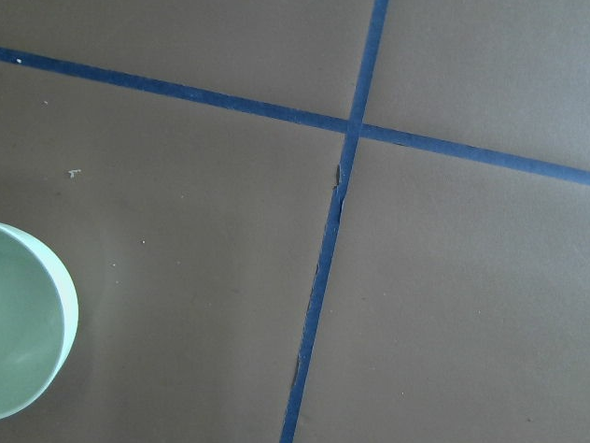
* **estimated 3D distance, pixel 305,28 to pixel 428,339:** 25.0 cm.
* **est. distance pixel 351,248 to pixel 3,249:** 25.8 cm.
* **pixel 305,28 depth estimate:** 31.2 cm.
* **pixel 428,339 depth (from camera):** 33.3 cm.
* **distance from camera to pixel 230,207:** 32.4 cm.
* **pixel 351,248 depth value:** 32.7 cm.
